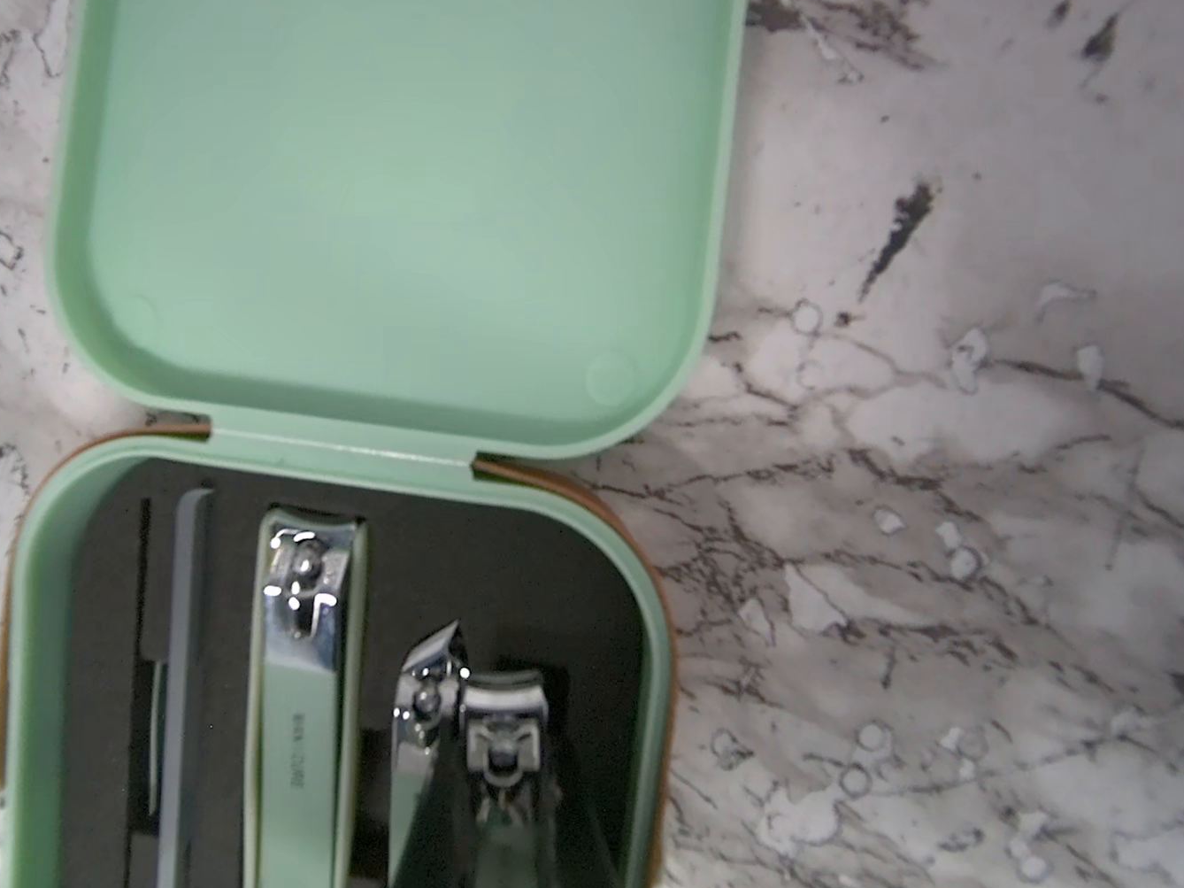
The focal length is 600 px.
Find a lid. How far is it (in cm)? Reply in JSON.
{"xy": [392, 200], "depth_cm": 10.1}
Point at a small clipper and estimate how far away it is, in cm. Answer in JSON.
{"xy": [315, 546], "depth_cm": 9.7}
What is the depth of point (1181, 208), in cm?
9.7
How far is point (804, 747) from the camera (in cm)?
10.7
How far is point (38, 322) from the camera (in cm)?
11.6
